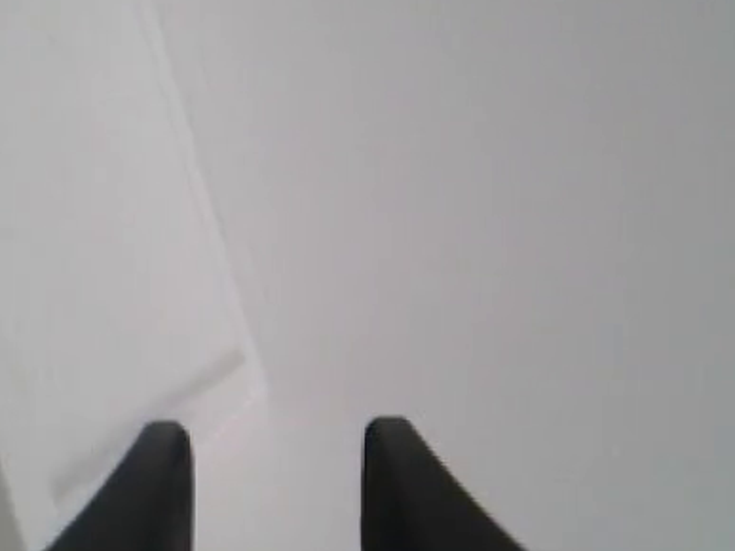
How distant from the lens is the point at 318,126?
18.71 inches

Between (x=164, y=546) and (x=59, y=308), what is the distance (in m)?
0.237

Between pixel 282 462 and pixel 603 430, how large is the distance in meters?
0.162

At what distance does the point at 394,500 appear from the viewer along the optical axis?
3.85 inches

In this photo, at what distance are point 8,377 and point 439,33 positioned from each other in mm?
275

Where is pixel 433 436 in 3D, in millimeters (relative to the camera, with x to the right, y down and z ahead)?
(33, 80, 477)

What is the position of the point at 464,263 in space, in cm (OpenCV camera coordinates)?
(4.7, -0.6, 46.4)

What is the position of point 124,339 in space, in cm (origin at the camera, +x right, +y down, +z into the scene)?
(-9.3, 2.4, 35.3)

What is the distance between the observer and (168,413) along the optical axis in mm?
373

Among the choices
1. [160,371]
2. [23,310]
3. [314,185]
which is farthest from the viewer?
[314,185]

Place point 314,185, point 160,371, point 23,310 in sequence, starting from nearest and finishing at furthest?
point 23,310
point 160,371
point 314,185

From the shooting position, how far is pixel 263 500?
0.499 metres

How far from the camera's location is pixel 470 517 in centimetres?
9.4

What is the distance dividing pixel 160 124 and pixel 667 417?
0.278m

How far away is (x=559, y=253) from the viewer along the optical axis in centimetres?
45.3

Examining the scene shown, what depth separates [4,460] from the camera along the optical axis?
259 mm

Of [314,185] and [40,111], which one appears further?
[314,185]

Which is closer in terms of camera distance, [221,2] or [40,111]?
[40,111]

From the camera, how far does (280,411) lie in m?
0.494

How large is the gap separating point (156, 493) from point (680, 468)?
39.6 centimetres

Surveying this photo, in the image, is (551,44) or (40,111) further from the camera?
(551,44)

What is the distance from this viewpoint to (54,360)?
299 mm

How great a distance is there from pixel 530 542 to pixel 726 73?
236 mm
